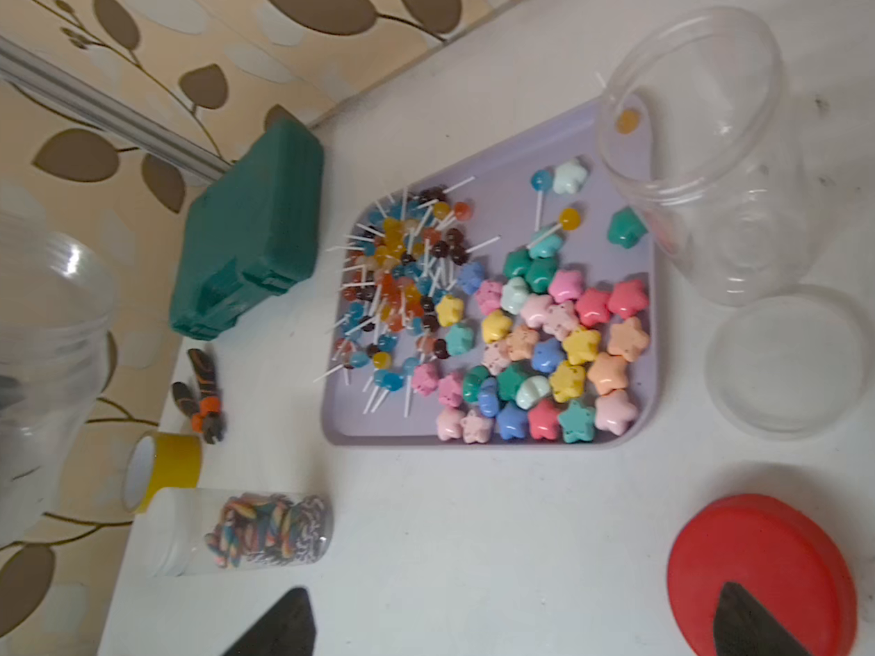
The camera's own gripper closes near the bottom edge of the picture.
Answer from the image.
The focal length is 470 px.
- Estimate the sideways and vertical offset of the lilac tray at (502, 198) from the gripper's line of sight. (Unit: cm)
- 0.3 cm to the left, 2.5 cm up
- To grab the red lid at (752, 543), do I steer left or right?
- right
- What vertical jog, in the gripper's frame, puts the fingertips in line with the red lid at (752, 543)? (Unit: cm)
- 6.2 cm down
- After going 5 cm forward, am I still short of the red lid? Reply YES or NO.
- YES
